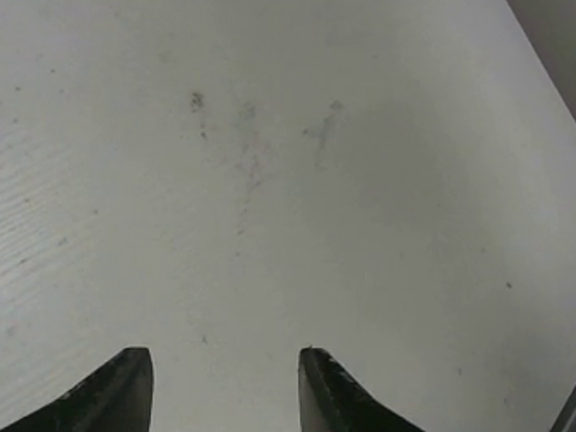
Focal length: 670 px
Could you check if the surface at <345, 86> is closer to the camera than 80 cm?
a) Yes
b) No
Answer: a) Yes
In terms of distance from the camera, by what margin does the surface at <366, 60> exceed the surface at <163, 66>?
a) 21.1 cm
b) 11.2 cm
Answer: b) 11.2 cm
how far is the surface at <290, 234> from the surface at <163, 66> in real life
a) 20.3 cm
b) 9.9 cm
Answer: b) 9.9 cm
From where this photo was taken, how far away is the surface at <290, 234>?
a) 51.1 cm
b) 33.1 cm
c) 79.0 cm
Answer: b) 33.1 cm
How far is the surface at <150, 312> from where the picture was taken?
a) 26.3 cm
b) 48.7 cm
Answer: a) 26.3 cm
